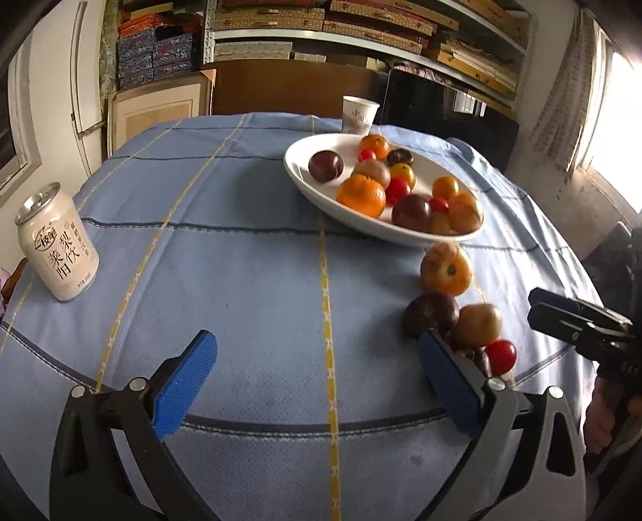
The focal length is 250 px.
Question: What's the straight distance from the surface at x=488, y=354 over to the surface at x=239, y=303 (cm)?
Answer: About 18.7 cm.

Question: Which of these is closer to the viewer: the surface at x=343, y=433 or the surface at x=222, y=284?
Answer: The surface at x=343, y=433 is closest.

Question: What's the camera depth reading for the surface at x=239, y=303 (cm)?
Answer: The camera is 16.8 cm from the surface at x=239, y=303.

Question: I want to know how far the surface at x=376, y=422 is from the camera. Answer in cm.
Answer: Maybe 12.3 cm.

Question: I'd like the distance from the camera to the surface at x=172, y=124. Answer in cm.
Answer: 43.4 cm, roughly.

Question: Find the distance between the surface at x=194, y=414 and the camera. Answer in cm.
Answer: The depth is 11.1 cm.

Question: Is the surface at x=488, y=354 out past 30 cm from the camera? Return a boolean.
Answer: false

